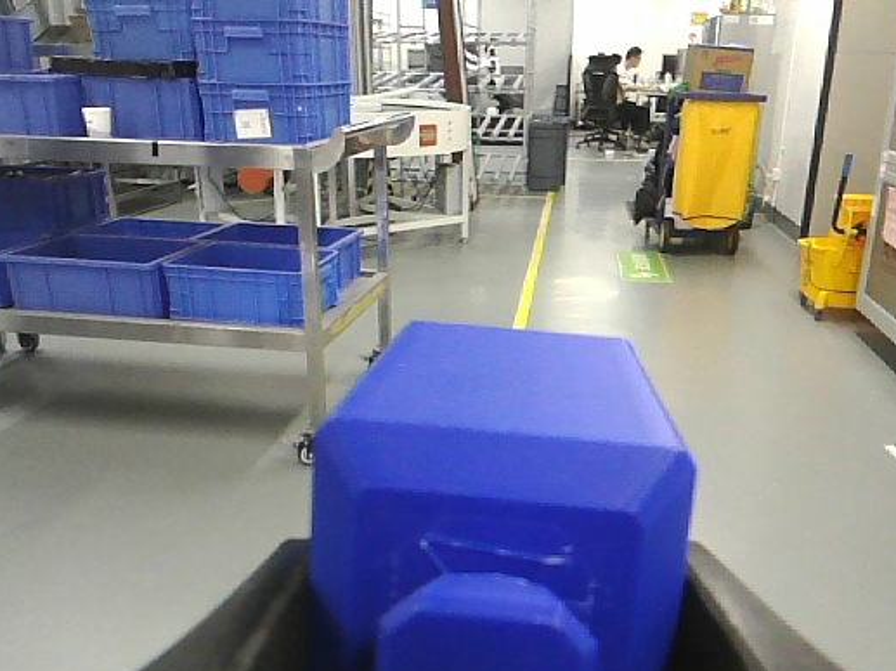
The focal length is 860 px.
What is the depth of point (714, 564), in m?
0.125
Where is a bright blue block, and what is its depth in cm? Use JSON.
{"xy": [505, 503], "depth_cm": 9.8}
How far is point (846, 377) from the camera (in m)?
3.246
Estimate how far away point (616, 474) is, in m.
0.100
